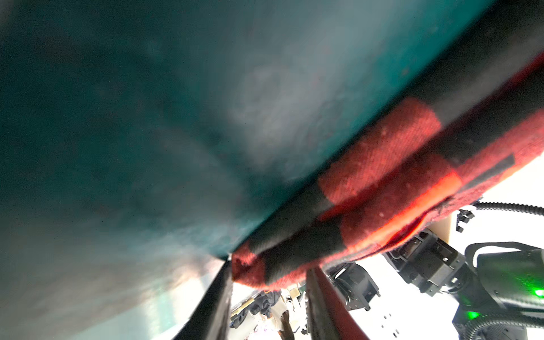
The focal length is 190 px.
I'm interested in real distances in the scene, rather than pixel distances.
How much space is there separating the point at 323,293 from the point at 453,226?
28.7 centimetres

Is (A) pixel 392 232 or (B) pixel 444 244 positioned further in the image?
(B) pixel 444 244

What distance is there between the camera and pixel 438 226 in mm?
261

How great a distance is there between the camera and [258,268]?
0.09 meters

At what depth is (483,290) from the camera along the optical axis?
0.822 feet

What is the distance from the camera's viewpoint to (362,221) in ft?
0.24

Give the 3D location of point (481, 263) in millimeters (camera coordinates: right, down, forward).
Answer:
(287, 125, 258)

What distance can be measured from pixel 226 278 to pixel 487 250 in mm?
388

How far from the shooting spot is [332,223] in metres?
0.08

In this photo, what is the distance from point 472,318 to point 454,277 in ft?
0.16

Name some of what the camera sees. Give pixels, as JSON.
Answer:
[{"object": "red plaid shirt", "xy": [382, 164]}]

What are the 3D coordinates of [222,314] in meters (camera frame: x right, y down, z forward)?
(-0.019, 0.053, 0.073)

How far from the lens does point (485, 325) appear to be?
247mm

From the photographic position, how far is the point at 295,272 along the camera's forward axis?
3.28 inches

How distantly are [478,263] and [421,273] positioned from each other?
0.285 feet

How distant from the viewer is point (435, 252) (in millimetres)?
255

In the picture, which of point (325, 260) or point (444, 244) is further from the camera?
point (444, 244)
